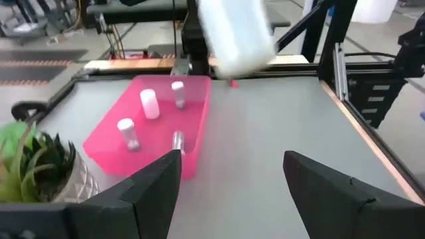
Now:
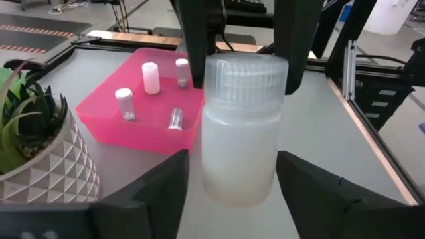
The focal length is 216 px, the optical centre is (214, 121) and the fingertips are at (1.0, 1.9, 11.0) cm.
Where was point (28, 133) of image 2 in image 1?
[42, 180]
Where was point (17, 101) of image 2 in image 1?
[31, 153]
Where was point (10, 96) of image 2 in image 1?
[25, 150]
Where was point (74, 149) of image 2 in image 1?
[86, 189]
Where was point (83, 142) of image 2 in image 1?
[93, 179]
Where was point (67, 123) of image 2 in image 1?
[76, 165]
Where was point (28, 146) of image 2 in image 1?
[43, 193]
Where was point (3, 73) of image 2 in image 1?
[16, 128]
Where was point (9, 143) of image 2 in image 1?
[27, 194]
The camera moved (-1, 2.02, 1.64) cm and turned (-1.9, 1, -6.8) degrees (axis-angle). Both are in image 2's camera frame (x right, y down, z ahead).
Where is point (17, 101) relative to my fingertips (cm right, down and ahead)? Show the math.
In image 1: (31, 153)
Lens distortion: small
Without the rotation = (31, 153) rotated by (1.9, -1, 6.8) degrees = (23, 124)
Shift in y = 124 - 101 = 23 px
Pixels from centre = 124 - 121 = 3 px
Depth = (focal length × move down - pixels from centre × move ahead) / shift = (216 × 2.02 - 3 × 1.64) / 23 = (436.32 - 4.92) / 23 = 431.4 / 23 = 18.8 cm
Right of the camera ≈ -17.4 cm
Down from the camera ≈ -1.7 cm
From the fingertips = (right, down, depth) - fingertips = (-17.4, -1.7, 18.8) - (1.0, 1.9, 11.0) = (-18.4, -3.6, 7.8) cm
Would closing now pinch that exact spot? no
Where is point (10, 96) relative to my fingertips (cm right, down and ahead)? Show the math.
In image 1: (25, 150)
Lens distortion: small
Without the rotation = (25, 150) rotated by (1.9, -1, 6.8) degrees = (17, 120)
Shift in y = 120 - 96 = 24 px
Pixels from centre = 120 - 121 = -1 px
Depth = (focal length × move down - pixels from centre × move ahead) / shift = (216 × 2.02 - (-1) × 1.64) / 24 = (436.32 - (-1.64)) / 24 = 437.96 / 24 = 18.2 cm
Right of the camera ≈ -17.4 cm
Down from the camera ≈ -2.1 cm
From the fingertips = (right, down, depth) - fingertips = (-17.4, -2.1, 18.2) - (1.0, 1.9, 11.0) = (-18.4, -4.0, 7.2) cm
Would closing now pinch that exact spot? no
